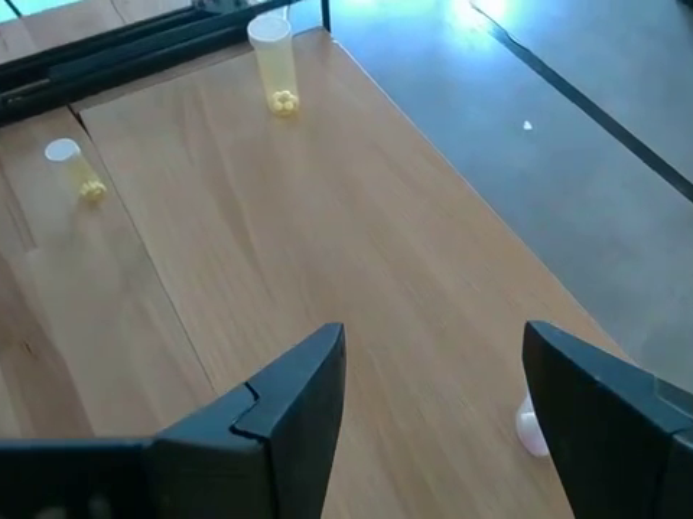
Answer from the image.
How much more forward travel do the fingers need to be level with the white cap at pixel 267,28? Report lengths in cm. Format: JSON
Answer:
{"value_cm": 22.3}
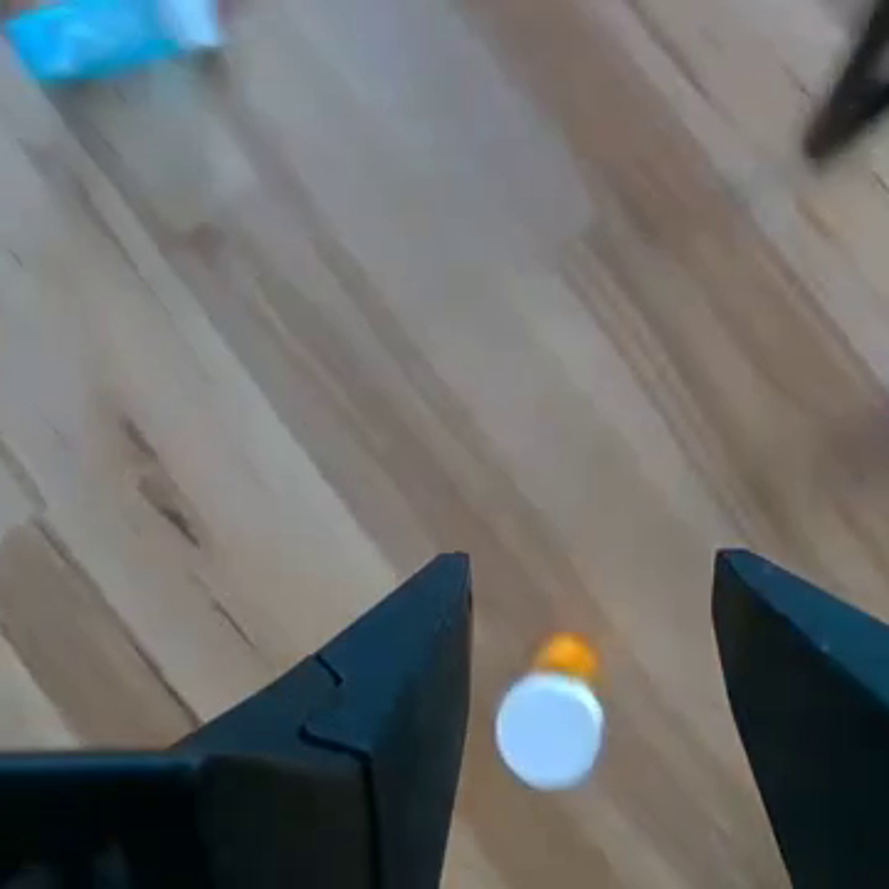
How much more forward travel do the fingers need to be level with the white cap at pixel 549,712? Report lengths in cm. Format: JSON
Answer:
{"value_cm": 6.8}
